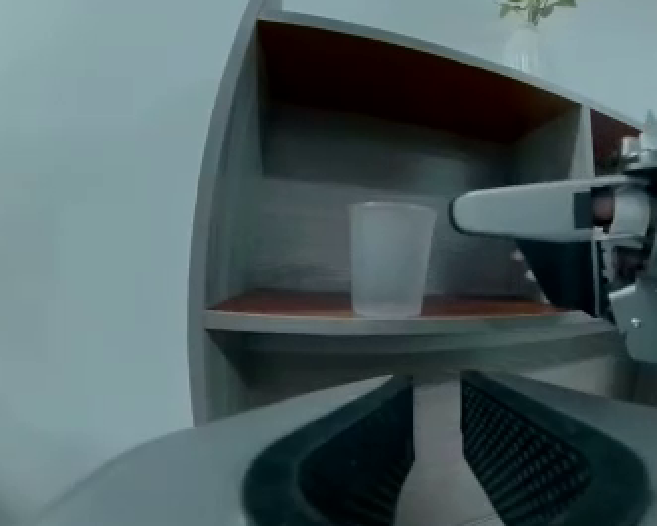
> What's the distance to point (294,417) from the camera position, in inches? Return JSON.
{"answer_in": 3.4}
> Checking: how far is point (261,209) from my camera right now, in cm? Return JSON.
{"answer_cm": 31.9}
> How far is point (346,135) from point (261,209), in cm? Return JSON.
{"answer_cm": 12.1}
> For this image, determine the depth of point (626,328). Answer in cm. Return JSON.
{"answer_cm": 10.9}
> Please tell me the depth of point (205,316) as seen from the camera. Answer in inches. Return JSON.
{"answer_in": 7.5}
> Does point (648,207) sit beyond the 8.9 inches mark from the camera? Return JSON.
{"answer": false}
